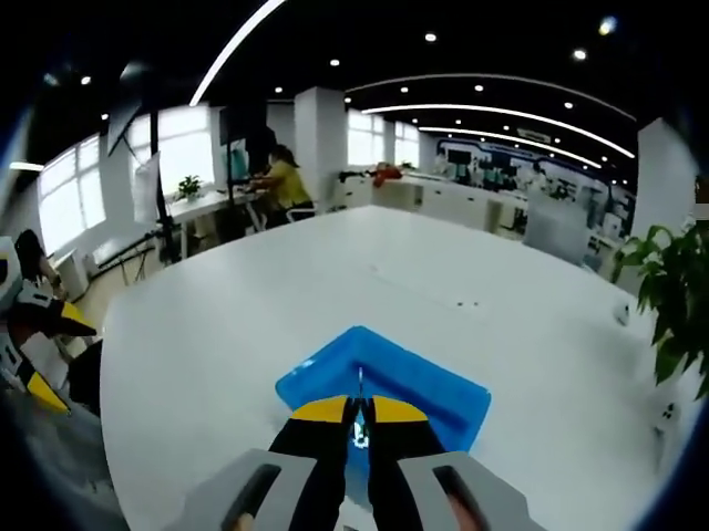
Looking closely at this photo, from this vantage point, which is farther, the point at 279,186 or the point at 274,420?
the point at 279,186

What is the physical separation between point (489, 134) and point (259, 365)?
655.4 cm

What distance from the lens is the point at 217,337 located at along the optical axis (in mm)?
308

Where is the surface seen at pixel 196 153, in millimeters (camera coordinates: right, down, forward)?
(-2942, -2358, 3047)

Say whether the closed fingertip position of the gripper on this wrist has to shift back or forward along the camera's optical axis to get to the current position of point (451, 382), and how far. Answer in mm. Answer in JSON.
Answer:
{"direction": "forward", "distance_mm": 74}

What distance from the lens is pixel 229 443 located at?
0.562ft

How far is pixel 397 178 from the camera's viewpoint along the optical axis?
300.8cm

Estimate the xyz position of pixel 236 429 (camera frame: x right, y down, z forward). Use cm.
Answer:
(-12.8, 15.7, 18.7)

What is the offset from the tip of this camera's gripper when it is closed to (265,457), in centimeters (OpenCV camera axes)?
(-3.0, -1.2, -7.7)

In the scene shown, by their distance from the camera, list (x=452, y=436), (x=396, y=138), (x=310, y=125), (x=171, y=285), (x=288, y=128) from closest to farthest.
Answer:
(x=452, y=436), (x=171, y=285), (x=310, y=125), (x=288, y=128), (x=396, y=138)

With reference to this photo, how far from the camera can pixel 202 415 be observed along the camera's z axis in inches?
7.57

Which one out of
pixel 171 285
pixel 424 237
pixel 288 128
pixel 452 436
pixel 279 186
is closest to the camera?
pixel 452 436

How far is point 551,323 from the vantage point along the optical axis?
32.7cm

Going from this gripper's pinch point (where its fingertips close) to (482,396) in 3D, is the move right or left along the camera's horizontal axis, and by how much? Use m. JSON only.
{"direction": "right", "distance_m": 0.113}

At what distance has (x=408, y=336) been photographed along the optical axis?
0.33m

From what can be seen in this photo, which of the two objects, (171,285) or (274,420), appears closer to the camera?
(274,420)

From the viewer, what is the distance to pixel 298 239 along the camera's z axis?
2.238 feet

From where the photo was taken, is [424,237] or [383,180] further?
[383,180]

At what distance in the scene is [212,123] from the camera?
9.787 feet

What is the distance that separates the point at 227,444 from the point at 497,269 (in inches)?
25.15

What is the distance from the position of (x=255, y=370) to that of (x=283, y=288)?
203 mm

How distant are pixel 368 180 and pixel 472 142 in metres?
3.89

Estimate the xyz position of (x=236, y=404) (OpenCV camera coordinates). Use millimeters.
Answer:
(-138, 140, 215)

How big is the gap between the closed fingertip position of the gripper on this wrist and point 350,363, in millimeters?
148

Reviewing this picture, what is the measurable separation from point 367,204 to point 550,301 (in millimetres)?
3046

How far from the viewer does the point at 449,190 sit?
231.6 centimetres

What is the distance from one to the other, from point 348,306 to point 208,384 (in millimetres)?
249
